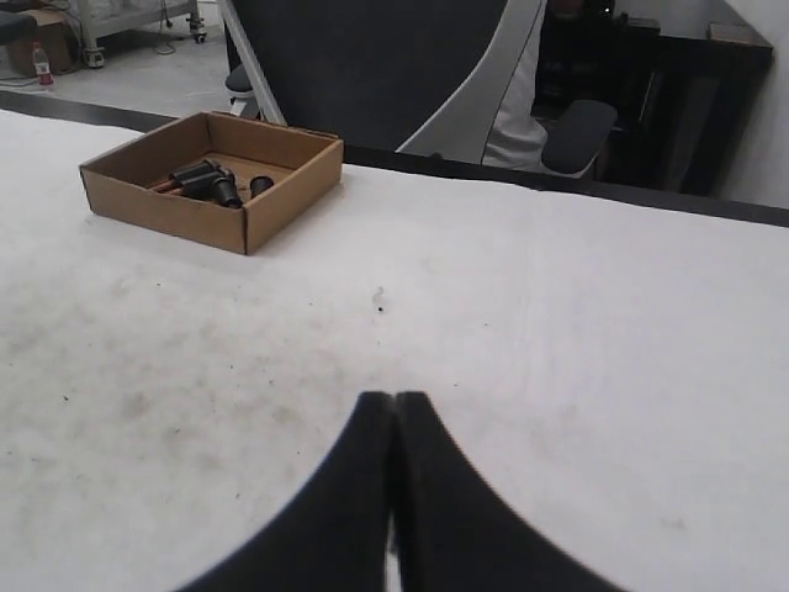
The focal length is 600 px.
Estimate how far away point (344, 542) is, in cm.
6.8
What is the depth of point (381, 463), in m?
0.09
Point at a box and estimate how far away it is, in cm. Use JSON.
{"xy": [173, 211], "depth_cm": 45.4}
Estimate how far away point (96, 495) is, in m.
0.28
